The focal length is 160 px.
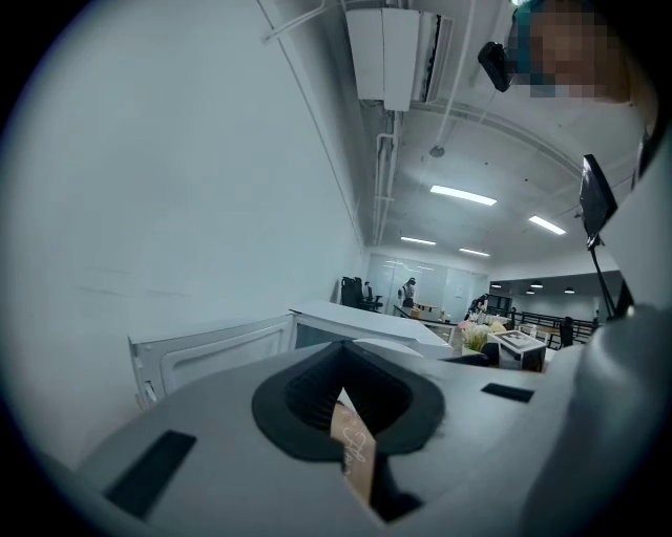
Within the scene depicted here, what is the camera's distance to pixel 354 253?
3.74 meters

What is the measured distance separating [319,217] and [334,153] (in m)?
0.69

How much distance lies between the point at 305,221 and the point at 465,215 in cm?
479.6

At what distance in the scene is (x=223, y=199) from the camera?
460 mm

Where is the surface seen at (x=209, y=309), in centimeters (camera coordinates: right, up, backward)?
(-47.8, -16.3, -47.5)

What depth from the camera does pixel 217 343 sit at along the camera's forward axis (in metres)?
0.20

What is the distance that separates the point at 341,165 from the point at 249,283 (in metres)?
1.66

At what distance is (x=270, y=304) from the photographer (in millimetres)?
876

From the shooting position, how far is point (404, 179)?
3.37 metres

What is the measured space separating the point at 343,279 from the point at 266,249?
1790mm

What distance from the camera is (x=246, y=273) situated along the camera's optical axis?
2.130 feet

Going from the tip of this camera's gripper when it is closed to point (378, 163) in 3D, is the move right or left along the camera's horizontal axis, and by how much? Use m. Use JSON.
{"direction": "right", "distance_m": 0.541}

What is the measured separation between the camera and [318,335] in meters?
0.42

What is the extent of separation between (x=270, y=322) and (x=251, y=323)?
5.7cm

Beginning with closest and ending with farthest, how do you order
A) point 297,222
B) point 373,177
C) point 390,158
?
point 297,222, point 390,158, point 373,177

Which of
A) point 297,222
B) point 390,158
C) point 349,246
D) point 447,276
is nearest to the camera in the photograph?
point 297,222

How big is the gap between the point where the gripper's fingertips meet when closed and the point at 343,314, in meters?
0.42

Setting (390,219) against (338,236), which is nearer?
(338,236)

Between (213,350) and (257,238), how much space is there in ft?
1.93

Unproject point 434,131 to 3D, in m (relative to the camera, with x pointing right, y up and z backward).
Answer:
(1.532, 2.181, -1.872)

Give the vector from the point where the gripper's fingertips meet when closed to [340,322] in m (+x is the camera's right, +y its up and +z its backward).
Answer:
(-0.005, -0.098, -0.295)

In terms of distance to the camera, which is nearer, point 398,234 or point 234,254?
point 234,254

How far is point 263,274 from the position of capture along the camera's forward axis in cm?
77.1

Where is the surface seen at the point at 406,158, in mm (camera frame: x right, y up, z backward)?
(1358, 2164, -2701)

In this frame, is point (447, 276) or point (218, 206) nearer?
point (218, 206)

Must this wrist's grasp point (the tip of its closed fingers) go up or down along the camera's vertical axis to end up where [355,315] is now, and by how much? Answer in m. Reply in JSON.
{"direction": "down", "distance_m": 0.121}

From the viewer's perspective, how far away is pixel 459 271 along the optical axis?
15.335 feet
